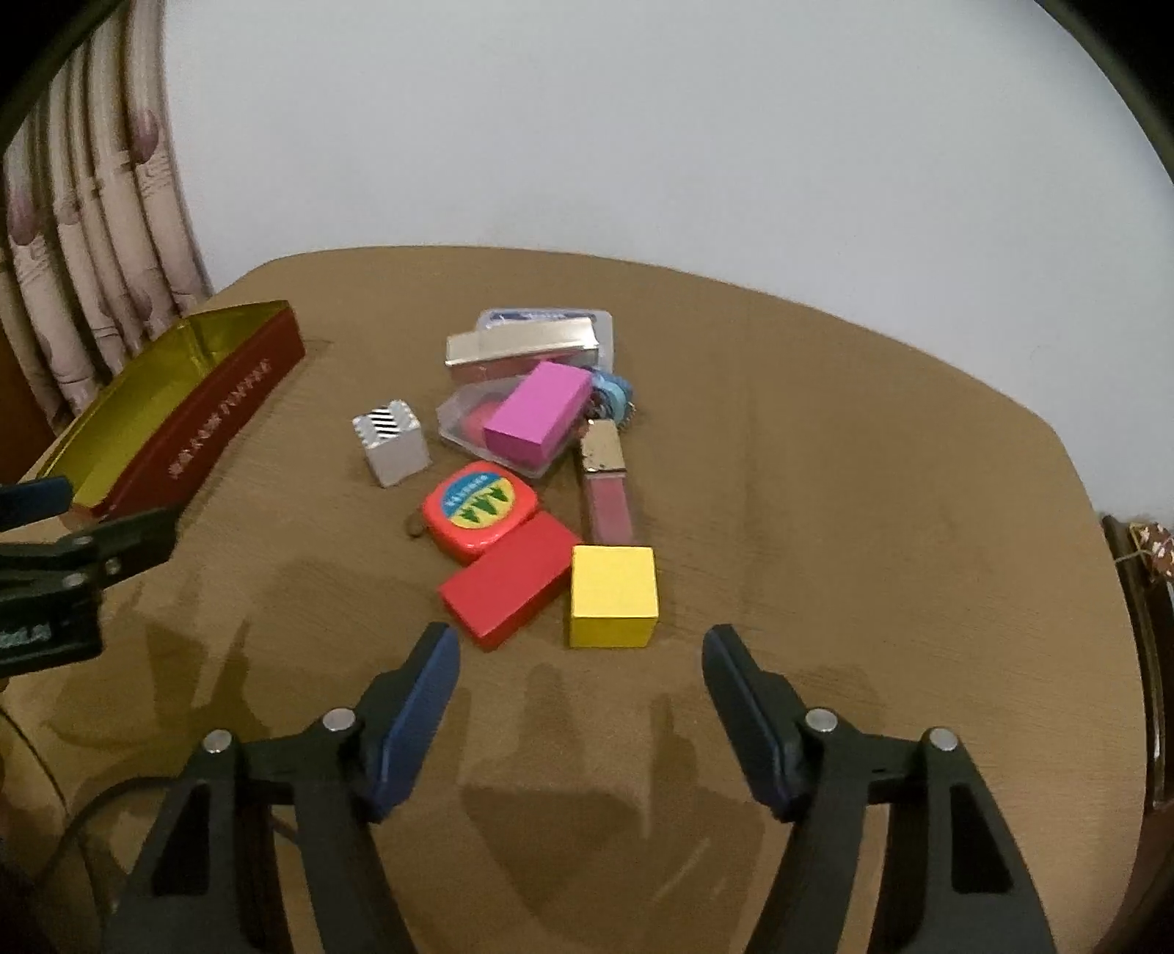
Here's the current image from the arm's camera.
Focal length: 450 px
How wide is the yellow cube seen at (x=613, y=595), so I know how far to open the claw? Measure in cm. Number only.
3.5
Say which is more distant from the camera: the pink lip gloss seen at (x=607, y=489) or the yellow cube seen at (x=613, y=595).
pink lip gloss
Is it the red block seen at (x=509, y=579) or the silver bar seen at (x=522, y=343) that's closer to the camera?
red block
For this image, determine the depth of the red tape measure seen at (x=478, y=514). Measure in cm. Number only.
20.9
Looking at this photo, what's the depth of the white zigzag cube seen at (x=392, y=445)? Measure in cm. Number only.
23.3
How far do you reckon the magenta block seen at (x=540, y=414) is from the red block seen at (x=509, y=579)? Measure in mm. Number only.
83
